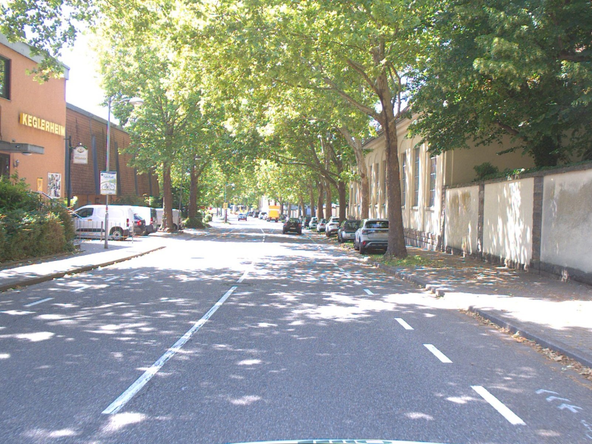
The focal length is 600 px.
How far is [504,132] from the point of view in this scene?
2652 cm

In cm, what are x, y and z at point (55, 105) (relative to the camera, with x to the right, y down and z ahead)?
(-1081, -499, 2720)

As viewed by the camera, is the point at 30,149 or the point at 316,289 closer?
the point at 316,289

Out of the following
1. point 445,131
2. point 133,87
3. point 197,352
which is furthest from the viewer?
point 133,87

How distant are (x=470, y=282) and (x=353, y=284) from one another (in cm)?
272

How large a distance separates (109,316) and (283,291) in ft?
13.6

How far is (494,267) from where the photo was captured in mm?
17944

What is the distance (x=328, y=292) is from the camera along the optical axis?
40.7 feet

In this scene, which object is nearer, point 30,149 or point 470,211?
point 30,149

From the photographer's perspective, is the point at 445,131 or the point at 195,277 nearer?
the point at 195,277

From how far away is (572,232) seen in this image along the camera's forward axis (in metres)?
14.4

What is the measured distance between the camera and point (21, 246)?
16550 mm

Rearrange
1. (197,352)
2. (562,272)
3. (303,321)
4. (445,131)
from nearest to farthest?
(197,352), (303,321), (562,272), (445,131)

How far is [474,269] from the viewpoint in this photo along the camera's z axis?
17633 millimetres

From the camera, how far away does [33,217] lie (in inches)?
692

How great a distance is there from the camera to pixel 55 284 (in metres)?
13.2

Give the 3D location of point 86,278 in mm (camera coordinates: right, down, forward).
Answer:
(-5033, 1293, 14554)

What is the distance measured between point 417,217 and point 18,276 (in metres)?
23.9

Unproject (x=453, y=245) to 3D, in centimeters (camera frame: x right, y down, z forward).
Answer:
(687, 96, 2587)

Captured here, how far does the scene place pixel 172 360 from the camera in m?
6.39

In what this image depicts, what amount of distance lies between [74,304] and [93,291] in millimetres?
1673

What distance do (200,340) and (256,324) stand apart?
132 centimetres

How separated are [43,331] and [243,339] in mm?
2734
